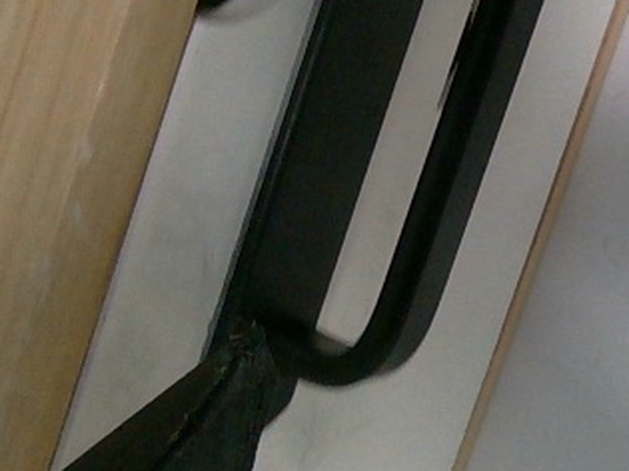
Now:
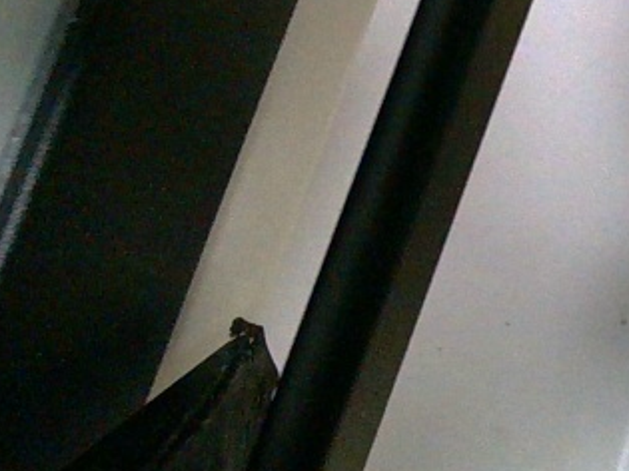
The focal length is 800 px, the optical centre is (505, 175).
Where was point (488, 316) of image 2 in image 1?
out of view
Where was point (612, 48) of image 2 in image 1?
out of view
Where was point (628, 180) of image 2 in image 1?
out of view
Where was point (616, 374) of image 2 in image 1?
out of view
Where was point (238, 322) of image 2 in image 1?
on the gripper
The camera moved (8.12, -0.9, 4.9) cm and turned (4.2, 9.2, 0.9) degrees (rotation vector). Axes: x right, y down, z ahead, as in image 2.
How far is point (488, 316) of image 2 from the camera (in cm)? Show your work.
Same point in image 1: out of view, so can't triangulate
Depth by eye ≈ 23.9 cm
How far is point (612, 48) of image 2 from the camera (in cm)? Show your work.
Same point in image 1: out of view, so can't triangulate
Depth by eye ≈ 24.3 cm
